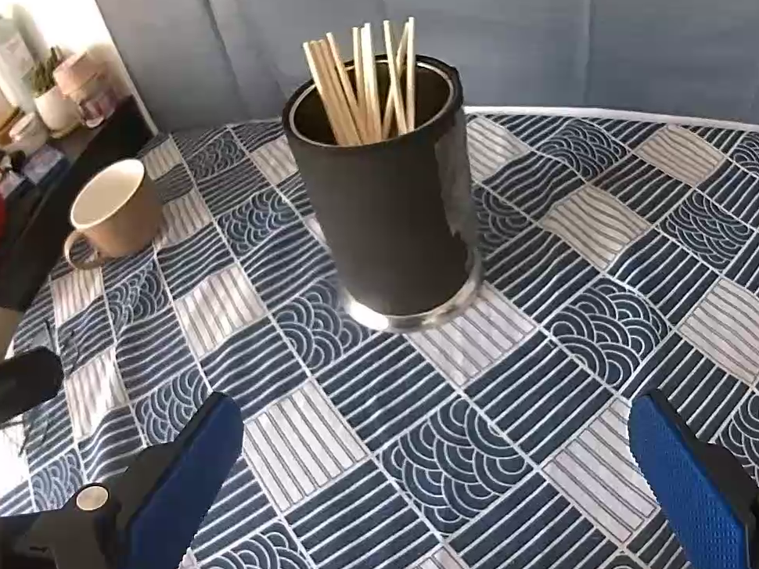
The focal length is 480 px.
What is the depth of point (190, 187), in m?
0.502
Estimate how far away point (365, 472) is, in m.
0.285
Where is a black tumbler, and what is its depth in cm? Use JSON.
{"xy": [393, 205], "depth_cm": 26.4}
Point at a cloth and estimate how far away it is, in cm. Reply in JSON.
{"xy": [437, 527], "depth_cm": 25.7}
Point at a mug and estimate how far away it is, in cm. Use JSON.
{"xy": [115, 212], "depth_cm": 38.8}
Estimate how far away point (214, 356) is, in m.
0.353
